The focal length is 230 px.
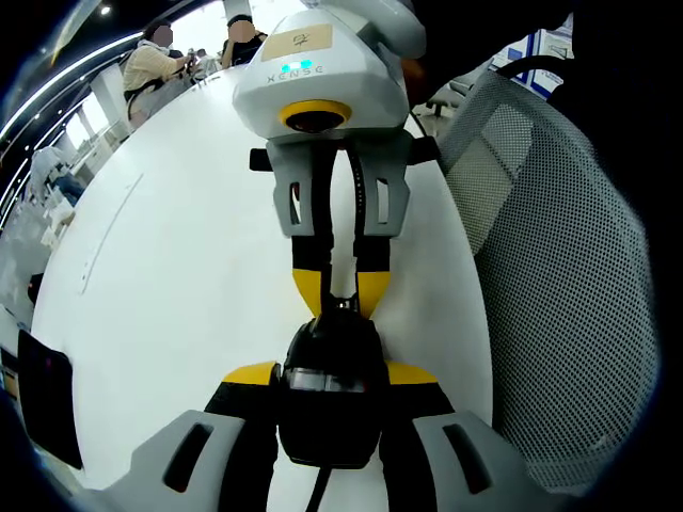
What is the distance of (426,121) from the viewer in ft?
5.237

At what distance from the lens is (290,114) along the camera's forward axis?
0.231 ft

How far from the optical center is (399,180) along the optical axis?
0.122m

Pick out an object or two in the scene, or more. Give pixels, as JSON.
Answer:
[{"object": "grey mesh chair", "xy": [555, 268]}]

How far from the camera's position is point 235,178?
273 mm

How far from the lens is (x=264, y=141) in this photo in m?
0.318

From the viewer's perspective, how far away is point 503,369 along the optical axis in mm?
153

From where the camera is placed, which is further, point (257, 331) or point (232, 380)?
point (257, 331)

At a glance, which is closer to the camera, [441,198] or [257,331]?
[257,331]

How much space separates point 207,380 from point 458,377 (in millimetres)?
203

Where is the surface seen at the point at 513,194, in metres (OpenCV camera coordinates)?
(0.183, -0.067, 0.173)

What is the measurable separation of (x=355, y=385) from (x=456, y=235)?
0.187 metres

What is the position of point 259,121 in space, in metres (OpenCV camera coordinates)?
(-0.031, -0.057, 0.076)

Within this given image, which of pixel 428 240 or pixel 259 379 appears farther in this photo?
pixel 428 240

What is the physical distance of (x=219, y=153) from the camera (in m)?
0.319

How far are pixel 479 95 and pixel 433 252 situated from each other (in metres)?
0.214

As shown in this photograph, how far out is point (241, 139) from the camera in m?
0.334

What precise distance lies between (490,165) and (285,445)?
0.307 m
